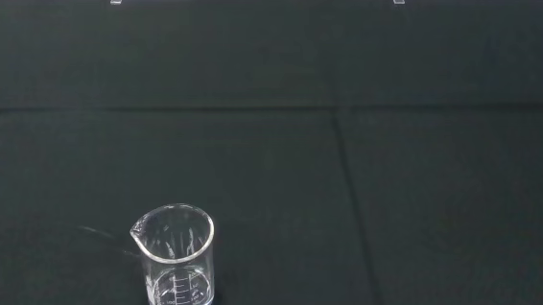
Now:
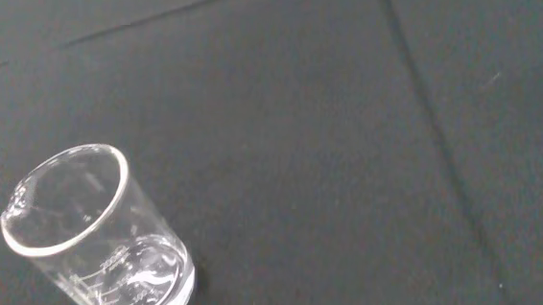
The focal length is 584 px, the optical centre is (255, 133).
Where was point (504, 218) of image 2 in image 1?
[393, 295]
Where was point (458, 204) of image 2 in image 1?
[370, 283]
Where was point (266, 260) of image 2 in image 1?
[258, 293]
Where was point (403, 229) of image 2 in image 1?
[339, 291]
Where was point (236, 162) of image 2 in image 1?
[240, 228]
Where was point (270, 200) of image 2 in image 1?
[261, 257]
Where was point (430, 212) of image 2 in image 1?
[355, 284]
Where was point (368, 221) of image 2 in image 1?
[320, 282]
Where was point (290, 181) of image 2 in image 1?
[275, 248]
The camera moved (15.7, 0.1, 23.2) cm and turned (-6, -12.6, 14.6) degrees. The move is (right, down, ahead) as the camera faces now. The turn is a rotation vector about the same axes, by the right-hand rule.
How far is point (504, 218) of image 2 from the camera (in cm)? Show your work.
Same point in image 1: (393, 295)
Lens distortion: small
With the camera's turn undone = (393, 295) rotated by (6, 12.6, -14.6) degrees = (565, 183)
Disparity in x = 565 − 504 = 61 px
Pixels from centre = 565 − 255 = 310 px
Depth = (focal length × move right − pixels from centre × move ahead) ÷ disparity = (584 × 15.7 − 310 × 23.2) ÷ 61 = (9168.8 − 7192) ÷ 61 = 1976.8 ÷ 61 = 32.4 cm
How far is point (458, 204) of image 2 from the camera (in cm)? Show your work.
Same point in image 1: (370, 283)
Lens distortion: small
With the camera's turn undone = (370, 283) rotated by (6, 12.6, -14.6) degrees = (536, 176)
Disparity in x = 536 − 458 = 78 px
Pixels from centre = 536 − 255 = 281 px
Depth = (focal length × move right − pixels from centre × move ahead) ÷ disparity = (584 × 15.7 − 281 × 23.2) ÷ 78 = (9168.8 − 6519.2) ÷ 78 = 2649.6 ÷ 78 = 34.0 cm
